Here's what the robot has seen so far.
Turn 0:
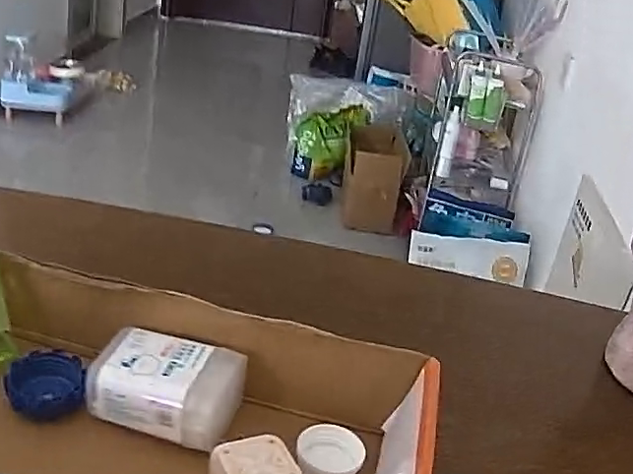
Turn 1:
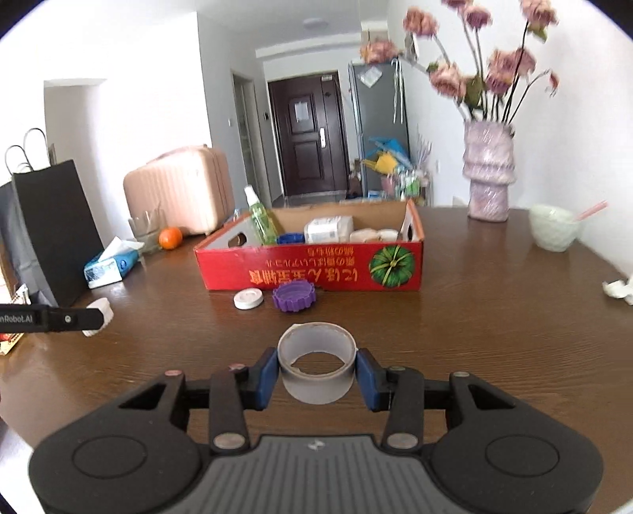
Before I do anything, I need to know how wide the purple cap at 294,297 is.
5.3 cm
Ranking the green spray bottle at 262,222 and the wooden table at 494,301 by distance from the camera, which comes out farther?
The green spray bottle
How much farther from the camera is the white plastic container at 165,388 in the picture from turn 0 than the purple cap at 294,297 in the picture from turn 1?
6.5 cm
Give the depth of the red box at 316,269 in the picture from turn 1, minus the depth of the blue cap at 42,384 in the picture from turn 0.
-6.6 cm
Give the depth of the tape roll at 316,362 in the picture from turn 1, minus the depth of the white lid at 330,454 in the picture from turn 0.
-15.4 cm
